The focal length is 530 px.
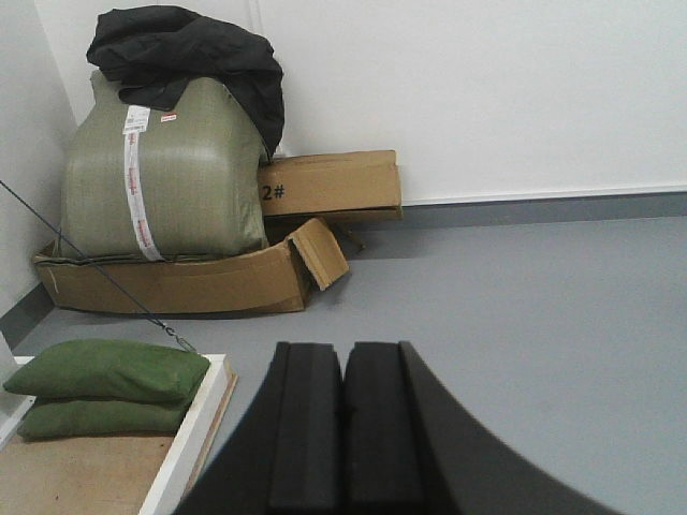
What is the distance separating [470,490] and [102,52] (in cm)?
185.6

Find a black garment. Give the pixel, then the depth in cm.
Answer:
(193, 54), 163.7 cm

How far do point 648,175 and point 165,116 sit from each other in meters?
1.677

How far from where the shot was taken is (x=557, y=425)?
122.1 cm

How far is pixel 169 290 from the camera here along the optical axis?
1.685m

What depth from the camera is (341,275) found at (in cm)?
179.8

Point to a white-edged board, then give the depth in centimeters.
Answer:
(199,429), 124.0 centimeters

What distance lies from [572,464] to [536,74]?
4.104 ft

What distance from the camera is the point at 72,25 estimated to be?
1.937 m

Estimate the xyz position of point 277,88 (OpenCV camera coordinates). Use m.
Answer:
(-0.217, -0.499, 1.754)

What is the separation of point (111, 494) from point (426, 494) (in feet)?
4.301

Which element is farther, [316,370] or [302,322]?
[302,322]

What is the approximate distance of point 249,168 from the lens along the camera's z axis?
1669 mm

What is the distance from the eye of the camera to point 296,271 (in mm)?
1672

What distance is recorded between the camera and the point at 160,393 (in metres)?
1.238

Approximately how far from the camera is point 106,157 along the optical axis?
158.5 cm

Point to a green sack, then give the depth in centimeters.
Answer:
[161, 177], 155.1 centimeters

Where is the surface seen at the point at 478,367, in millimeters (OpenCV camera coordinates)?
(356, 338, 1415)

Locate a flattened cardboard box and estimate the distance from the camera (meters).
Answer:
(193,281), 1.647 meters

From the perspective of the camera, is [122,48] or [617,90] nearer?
[122,48]
